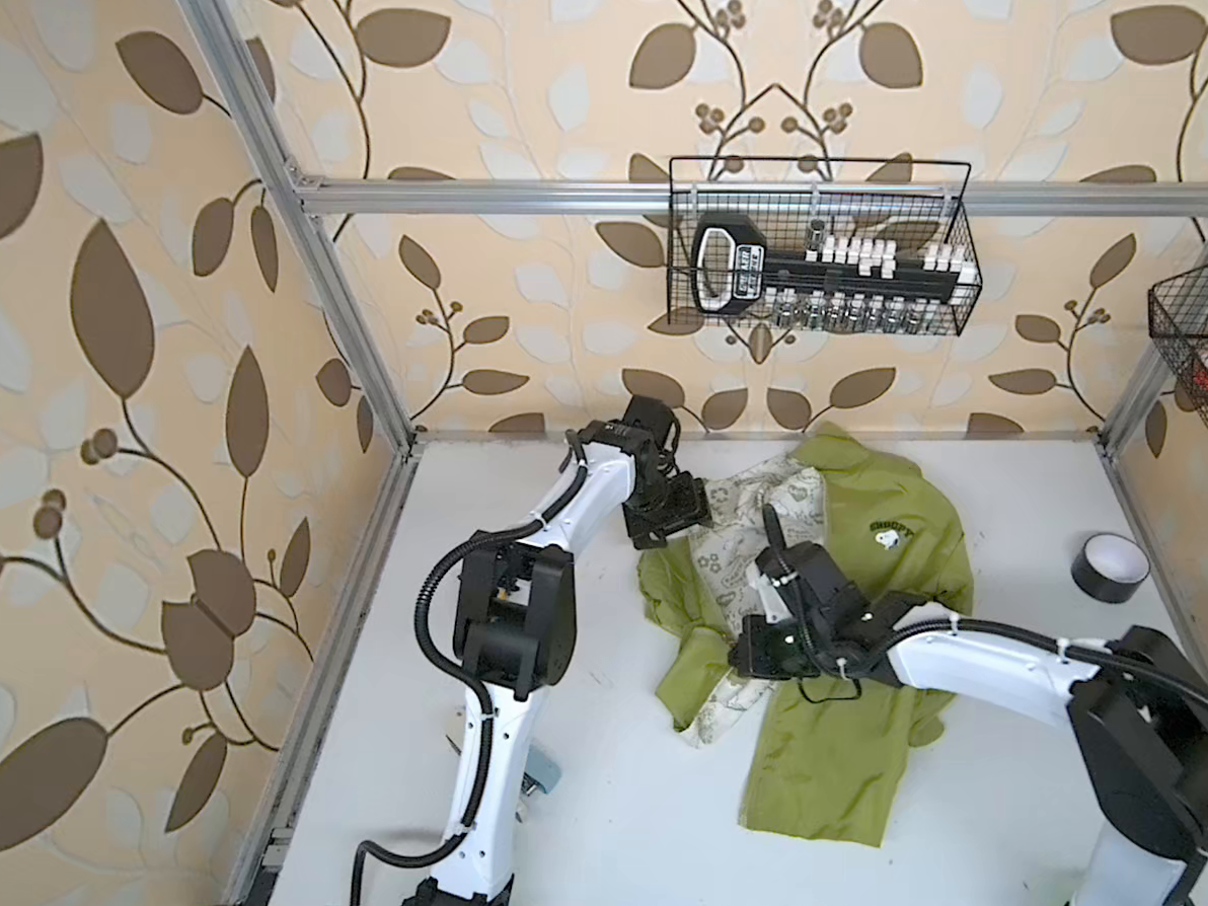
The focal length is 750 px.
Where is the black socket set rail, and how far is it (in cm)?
(824, 282), 85.8 cm
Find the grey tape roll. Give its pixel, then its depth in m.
(1110, 568), 1.077 m
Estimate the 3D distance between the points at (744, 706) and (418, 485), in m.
0.635
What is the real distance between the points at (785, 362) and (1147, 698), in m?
0.743
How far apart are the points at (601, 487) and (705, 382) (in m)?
0.502
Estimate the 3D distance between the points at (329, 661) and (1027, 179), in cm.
111.4
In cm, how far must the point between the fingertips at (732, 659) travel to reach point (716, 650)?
2.2
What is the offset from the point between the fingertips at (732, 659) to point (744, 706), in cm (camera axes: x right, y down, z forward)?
1.6, 6.4, 2.4
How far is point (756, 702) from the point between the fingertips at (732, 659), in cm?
7.7
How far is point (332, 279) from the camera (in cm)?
101.8
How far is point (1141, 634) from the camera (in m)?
0.519
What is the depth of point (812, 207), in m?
0.929
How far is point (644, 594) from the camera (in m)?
1.027
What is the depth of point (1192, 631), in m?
1.063
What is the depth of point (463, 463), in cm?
122.0
